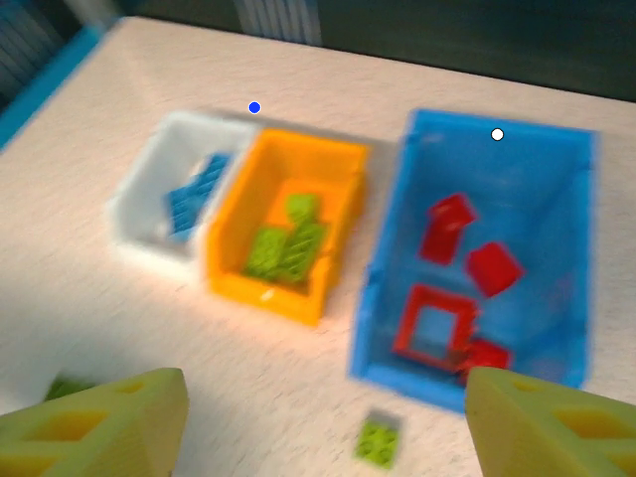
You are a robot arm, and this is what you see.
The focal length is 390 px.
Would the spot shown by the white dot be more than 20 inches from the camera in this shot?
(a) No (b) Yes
(a) No
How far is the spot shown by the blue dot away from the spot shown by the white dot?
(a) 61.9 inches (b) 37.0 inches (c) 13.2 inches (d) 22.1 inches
(c) 13.2 inches
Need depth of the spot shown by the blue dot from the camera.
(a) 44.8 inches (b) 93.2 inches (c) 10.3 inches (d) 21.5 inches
(d) 21.5 inches
